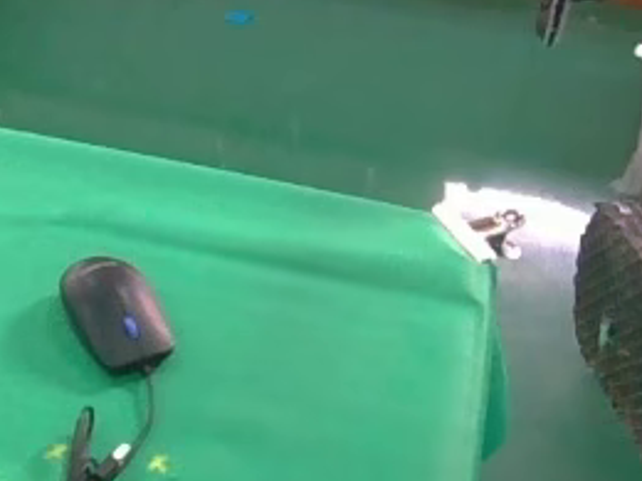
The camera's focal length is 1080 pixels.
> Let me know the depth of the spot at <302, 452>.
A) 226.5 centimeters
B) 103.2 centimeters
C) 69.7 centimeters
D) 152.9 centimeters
C)
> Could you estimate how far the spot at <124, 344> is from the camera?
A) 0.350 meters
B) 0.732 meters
B)
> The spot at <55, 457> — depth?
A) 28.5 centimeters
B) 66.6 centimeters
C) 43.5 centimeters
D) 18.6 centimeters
B)
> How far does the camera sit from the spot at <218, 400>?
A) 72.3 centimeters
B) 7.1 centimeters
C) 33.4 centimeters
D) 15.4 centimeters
A)
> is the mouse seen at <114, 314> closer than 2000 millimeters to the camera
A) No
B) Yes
B)
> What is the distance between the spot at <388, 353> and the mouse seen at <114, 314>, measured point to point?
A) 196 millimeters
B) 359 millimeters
A)
